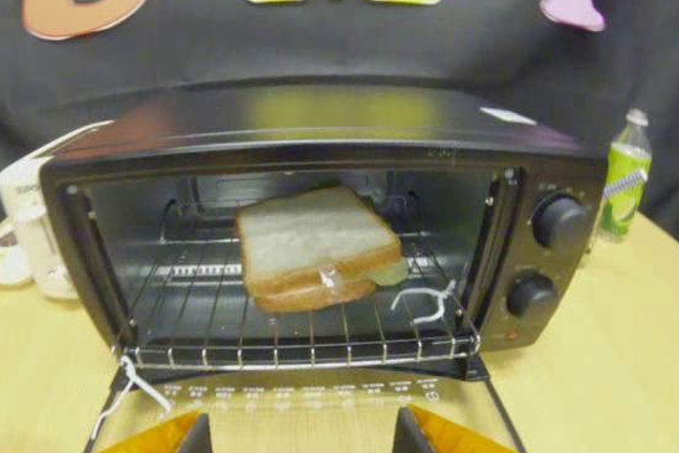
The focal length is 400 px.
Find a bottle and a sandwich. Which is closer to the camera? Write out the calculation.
Bottle: at (622, 163), depth ~ 38.1 cm
Sandwich: at (315, 247), depth ~ 26.7 cm
Compare the depths: 26.7 < 38.1
Answer: sandwich
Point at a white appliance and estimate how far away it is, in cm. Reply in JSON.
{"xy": [29, 225], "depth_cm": 30.5}
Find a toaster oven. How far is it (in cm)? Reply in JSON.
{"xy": [320, 134], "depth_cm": 19.2}
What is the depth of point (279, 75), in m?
0.634
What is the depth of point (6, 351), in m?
0.299
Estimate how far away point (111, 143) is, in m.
0.206
